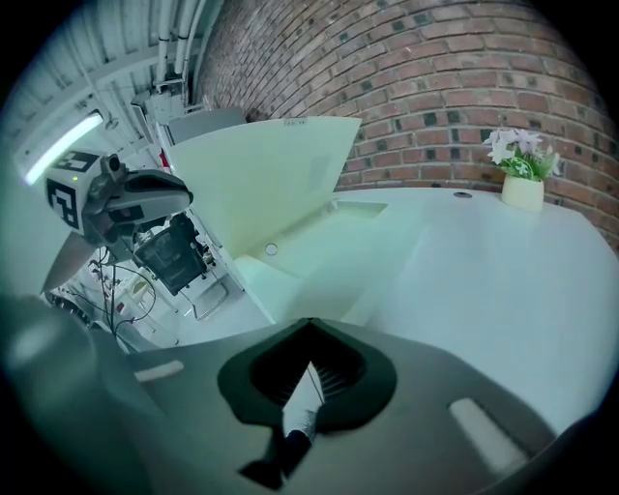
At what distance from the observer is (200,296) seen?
169.6cm

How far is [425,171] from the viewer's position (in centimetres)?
40.4

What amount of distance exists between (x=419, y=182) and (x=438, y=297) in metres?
0.497

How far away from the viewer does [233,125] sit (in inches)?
28.78

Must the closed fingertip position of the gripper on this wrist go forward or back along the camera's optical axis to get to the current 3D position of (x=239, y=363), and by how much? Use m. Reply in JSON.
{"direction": "back", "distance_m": 0.056}

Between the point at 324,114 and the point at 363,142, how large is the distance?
22.7 cm

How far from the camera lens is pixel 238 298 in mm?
1431

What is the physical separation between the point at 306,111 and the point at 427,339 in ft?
2.915

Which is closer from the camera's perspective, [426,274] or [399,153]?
[426,274]

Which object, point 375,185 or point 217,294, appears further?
point 217,294

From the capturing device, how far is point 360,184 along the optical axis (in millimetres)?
625

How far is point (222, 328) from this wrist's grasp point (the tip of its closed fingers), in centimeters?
150.3

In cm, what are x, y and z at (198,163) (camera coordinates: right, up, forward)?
(-12.7, 9.6, 13.3)

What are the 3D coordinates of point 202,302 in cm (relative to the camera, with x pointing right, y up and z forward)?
(-135.8, -72.4, 157.0)

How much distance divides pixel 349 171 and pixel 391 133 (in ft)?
0.813

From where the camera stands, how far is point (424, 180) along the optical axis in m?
0.424

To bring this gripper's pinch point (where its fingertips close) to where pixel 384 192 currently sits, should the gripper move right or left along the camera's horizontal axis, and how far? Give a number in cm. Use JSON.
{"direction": "right", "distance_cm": 29.8}

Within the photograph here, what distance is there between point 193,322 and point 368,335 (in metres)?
2.019

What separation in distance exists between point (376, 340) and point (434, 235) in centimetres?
26.6

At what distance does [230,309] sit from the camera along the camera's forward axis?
1323mm

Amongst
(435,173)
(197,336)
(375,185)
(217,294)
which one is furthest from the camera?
(217,294)

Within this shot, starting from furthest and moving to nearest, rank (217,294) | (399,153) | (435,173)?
(217,294), (399,153), (435,173)

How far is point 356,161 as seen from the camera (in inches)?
22.56

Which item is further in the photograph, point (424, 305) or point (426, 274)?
point (426, 274)

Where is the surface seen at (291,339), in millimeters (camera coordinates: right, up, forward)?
(-11, -60, 84)

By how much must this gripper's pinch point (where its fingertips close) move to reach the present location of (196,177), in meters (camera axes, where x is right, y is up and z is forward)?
(-0.128, 0.136, 0.035)

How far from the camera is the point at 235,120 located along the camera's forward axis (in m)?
0.729
